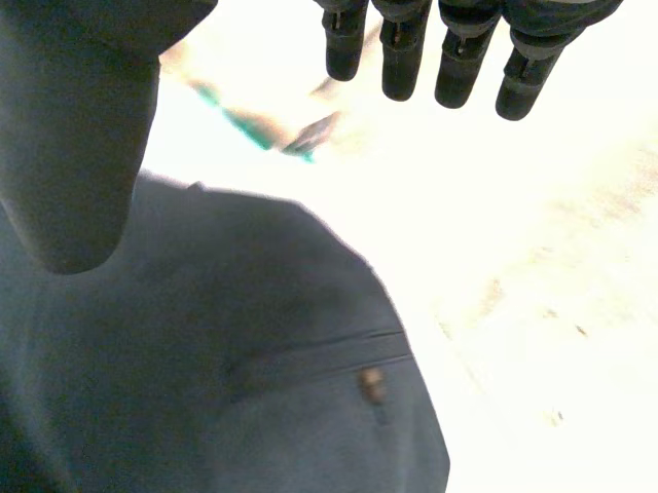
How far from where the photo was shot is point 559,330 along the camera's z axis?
55.7cm

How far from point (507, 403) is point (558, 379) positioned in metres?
0.079

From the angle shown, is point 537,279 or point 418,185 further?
point 418,185

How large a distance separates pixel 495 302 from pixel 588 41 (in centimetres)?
41.6

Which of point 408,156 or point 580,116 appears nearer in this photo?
point 580,116

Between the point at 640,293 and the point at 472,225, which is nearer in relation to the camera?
the point at 640,293

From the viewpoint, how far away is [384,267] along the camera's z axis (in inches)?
27.72

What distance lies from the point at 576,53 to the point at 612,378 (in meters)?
0.470

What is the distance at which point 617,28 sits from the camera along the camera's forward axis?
0.581 metres

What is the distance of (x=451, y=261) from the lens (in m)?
0.667

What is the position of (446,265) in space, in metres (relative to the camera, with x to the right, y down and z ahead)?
(0.200, 0.037, 0.671)

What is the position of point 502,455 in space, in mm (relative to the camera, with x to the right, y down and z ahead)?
(220, 265, 501)

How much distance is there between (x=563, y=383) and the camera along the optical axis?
54.3cm

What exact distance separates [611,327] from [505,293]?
5.40 inches

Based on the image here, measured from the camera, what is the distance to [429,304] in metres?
0.677

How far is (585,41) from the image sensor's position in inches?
23.73

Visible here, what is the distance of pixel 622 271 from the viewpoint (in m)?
0.526
